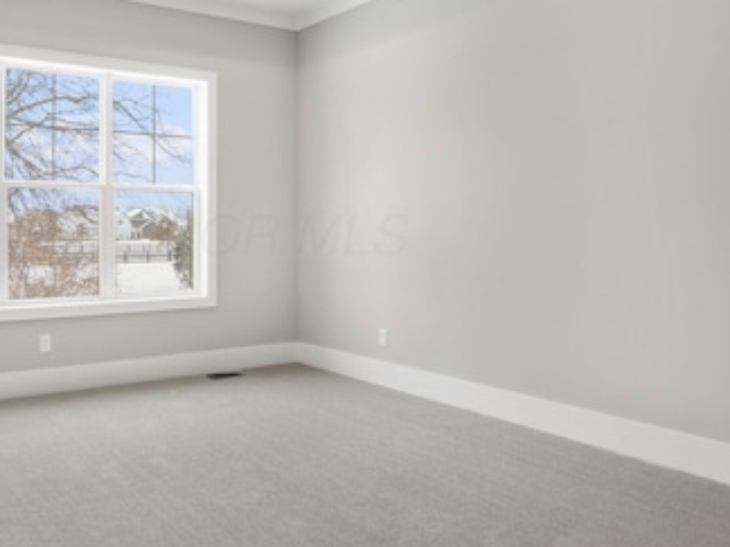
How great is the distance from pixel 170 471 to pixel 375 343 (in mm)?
2242

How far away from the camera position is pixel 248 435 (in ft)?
12.7

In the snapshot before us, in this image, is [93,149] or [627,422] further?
[93,149]

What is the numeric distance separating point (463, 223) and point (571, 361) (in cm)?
106

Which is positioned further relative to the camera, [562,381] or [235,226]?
[235,226]

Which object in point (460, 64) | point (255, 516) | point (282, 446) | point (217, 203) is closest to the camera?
point (255, 516)

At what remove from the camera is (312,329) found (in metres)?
5.80

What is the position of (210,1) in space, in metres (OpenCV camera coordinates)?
(-1.18, -2.07, 5.18)

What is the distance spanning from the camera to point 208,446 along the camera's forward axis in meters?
3.64

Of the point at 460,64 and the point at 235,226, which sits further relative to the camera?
the point at 235,226

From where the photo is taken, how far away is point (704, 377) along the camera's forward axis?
3535 millimetres

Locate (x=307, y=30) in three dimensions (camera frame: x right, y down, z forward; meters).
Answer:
(-0.48, -2.00, 5.72)

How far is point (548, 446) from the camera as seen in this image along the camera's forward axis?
388 cm

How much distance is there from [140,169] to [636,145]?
3.33 metres

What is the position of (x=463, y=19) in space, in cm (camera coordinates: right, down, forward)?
(59, -160, 449)

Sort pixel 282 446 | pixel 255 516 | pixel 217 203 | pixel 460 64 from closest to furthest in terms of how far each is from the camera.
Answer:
pixel 255 516 < pixel 282 446 < pixel 460 64 < pixel 217 203

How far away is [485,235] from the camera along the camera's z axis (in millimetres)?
4460

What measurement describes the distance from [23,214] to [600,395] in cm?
373

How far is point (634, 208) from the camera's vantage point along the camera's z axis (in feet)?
12.4

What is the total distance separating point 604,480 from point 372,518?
1.17 meters

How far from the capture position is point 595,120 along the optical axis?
3894mm

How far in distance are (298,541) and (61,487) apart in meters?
1.14

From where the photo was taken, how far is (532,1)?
4.11 metres
